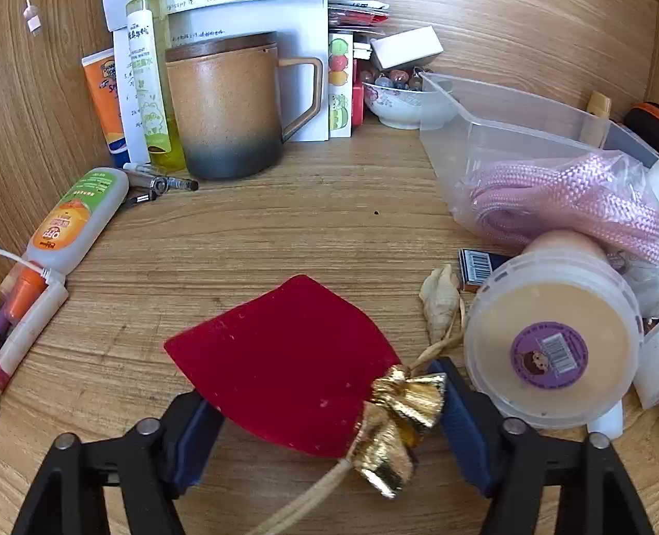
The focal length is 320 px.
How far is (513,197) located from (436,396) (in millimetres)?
93

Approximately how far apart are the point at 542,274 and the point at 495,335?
0.03 m

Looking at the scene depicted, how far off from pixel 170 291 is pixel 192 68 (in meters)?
0.15

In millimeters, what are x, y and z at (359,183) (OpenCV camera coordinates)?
(22, -63, 234)

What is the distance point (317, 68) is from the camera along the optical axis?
217mm

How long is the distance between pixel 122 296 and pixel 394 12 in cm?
40.8

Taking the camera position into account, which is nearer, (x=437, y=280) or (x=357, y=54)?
(x=437, y=280)

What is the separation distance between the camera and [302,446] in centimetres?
8.0

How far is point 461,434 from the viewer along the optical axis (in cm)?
7.6

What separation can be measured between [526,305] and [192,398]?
104 millimetres

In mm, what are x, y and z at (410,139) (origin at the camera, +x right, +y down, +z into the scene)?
(84, -135, 306)

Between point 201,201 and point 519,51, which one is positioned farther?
point 519,51

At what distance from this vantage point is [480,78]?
339 millimetres

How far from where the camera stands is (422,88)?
26.3cm

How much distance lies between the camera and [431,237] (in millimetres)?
187

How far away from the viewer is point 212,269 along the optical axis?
0.17 metres

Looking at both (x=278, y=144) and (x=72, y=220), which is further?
(x=278, y=144)

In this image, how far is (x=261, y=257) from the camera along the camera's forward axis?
175 mm

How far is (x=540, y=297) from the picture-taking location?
0.255 feet

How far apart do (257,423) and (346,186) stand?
18.6 cm

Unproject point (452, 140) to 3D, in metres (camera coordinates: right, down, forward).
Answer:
(0.081, -0.085, 0.189)

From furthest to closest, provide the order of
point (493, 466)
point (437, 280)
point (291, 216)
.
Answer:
point (291, 216) → point (437, 280) → point (493, 466)

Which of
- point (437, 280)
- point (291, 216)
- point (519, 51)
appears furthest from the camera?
point (519, 51)
